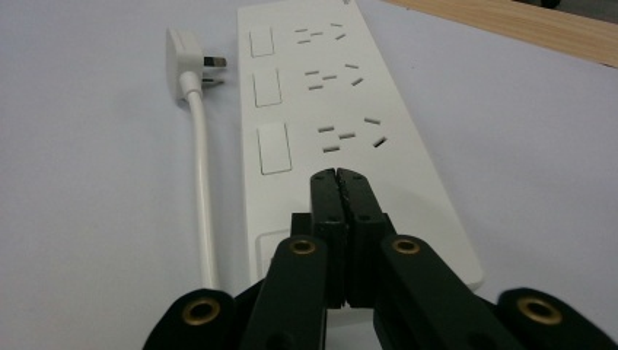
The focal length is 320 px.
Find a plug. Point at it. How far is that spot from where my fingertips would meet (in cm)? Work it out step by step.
Where the fingertips would meet: at (333, 193), depth ~ 11.2 cm
Plug: at (185, 60), depth ~ 18.6 cm
Ahead = object depth - fingertip depth = 18.6 - 11.2 = 7.4 cm
Right of the fingertips ~ -8.1 cm
Down from the fingertips ~ -7.4 cm
Straight-line distance = sqrt(ahead**2 + right**2 + down**2) = sqrt(7.4**2 + (-8.1)**2 + (-7.4)**2) = 13.2 cm
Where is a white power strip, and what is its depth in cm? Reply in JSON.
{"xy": [327, 120], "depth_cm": 15.8}
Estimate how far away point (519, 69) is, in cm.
20.9
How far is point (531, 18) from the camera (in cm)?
27.5
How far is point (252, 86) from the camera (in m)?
0.177
